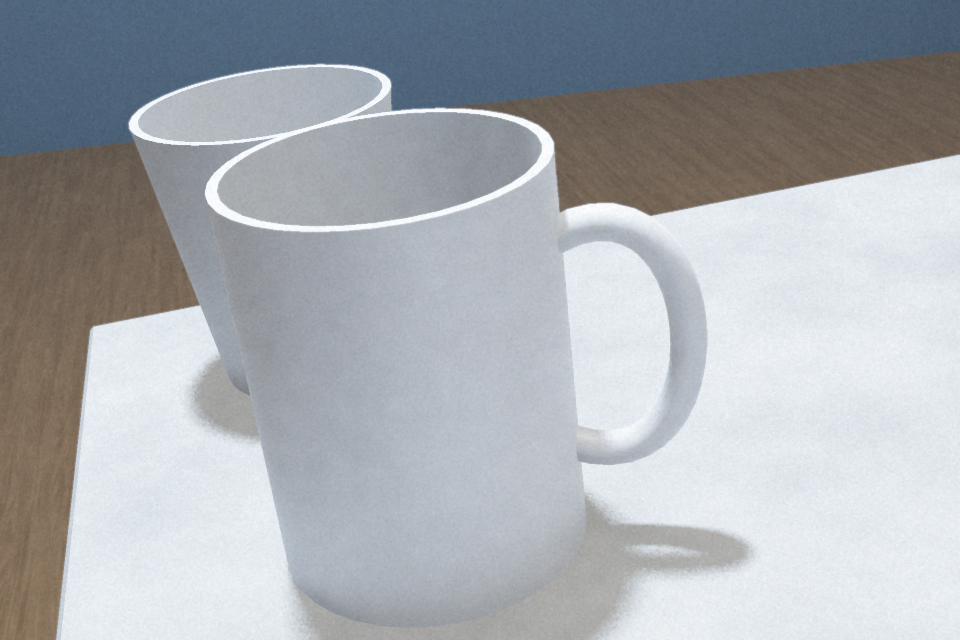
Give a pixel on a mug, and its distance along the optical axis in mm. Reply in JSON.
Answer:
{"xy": [428, 356], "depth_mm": 292}

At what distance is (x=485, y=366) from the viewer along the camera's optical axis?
0.299 metres

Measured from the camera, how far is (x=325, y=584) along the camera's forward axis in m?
0.333

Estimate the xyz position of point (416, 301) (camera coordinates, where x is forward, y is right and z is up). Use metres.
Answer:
(0.285, -0.015, 0.004)

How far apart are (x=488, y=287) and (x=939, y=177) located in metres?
0.352

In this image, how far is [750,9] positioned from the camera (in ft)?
11.014

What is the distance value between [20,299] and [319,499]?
7.982ft

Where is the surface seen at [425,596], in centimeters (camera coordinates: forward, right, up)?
(32.3, -1.4, -7.3)

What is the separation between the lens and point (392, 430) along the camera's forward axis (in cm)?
30.0

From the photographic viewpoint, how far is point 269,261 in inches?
11.34

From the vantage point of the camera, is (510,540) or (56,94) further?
(56,94)

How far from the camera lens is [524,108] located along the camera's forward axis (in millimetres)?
3382

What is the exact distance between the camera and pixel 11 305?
254.5 cm

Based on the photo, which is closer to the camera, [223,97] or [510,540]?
[510,540]

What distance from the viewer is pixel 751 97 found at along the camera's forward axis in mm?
3245

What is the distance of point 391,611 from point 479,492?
4.3cm

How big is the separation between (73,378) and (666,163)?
1.420 meters

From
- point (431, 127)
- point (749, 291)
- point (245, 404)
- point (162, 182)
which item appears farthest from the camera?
point (749, 291)
